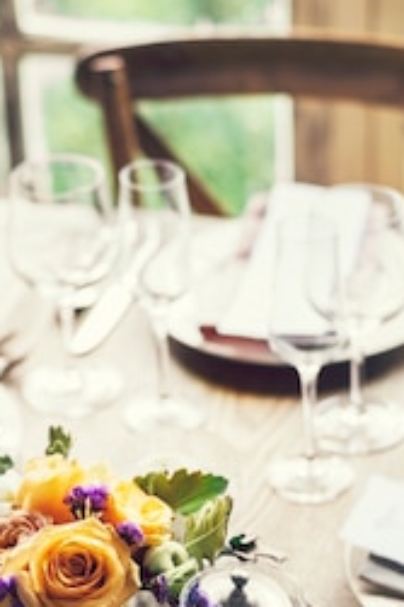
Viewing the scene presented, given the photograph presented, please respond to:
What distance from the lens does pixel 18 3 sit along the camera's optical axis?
8.86 ft

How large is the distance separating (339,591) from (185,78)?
92 cm

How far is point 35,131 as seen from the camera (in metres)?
2.79

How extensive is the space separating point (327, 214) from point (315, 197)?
0.29ft

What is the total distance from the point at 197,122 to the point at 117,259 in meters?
1.05

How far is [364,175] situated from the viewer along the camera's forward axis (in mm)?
2661

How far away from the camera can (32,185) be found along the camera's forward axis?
1726mm

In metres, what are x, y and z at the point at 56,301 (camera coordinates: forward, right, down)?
(1.75, -0.14, 0.00)

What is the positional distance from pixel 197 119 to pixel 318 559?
1.35m

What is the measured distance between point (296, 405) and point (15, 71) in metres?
1.17

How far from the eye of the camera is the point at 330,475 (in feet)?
5.21

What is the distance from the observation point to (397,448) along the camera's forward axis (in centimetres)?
163

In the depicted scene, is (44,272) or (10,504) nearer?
(10,504)

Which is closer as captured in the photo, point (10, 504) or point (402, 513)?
point (10, 504)

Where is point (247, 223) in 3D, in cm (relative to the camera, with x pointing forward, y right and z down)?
(194, 5, -8)

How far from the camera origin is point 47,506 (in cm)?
121

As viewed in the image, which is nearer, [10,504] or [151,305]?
[10,504]

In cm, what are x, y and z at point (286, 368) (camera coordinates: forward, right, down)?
(176, 8, 6)

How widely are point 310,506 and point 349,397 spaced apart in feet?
0.62

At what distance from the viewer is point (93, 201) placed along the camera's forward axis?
1.70 metres

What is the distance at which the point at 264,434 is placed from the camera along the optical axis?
5.45 feet
